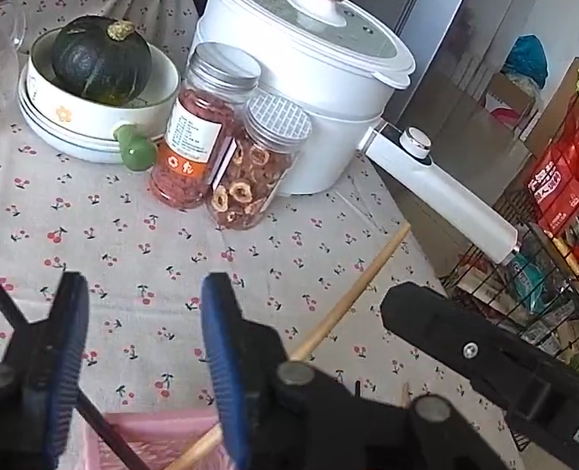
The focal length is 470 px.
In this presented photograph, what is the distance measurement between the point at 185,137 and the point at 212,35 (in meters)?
0.119

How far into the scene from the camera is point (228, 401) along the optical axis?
8.2 cm

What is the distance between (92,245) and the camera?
1.149 ft

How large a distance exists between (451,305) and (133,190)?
1.091 ft

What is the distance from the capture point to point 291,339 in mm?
391

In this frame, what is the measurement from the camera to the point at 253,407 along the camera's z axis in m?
0.076

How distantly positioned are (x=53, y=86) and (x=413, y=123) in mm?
610

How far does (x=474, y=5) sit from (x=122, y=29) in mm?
552

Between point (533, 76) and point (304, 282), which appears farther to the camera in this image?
point (533, 76)

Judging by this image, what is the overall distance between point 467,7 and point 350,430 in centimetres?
69.8

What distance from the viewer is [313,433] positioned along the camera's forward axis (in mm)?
71

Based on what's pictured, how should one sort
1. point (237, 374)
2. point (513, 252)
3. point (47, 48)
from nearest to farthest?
1. point (237, 374)
2. point (47, 48)
3. point (513, 252)

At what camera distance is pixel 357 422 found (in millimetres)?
75

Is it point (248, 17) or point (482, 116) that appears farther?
point (482, 116)

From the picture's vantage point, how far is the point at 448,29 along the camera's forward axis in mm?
602

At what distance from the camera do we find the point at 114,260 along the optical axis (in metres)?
0.352

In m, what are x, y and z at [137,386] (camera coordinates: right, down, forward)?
(-0.097, 0.106, 0.296)

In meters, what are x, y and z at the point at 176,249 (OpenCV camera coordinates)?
(-0.096, 0.013, 0.391)

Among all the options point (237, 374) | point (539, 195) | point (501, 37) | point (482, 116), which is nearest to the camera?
point (237, 374)

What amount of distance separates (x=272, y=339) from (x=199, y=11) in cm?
72.5

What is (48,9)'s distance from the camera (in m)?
0.488

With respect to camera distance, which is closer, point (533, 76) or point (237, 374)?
point (237, 374)

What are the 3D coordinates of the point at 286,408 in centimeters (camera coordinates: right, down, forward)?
(0.1, 3.1, 8.0)
